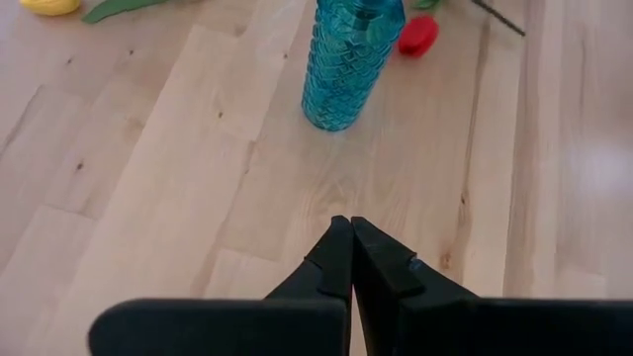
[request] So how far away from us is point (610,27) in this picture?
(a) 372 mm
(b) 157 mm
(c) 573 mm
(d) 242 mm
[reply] (a)
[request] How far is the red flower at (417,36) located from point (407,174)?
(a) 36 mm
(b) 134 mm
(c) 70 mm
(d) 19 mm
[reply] (b)
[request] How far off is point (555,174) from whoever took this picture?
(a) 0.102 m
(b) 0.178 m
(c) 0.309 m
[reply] (c)
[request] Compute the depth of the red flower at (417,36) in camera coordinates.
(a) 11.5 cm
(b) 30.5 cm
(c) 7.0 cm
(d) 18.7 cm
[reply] (b)
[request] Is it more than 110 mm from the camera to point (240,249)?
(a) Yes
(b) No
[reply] (a)
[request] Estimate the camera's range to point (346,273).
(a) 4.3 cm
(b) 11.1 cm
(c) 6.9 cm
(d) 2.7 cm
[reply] (c)
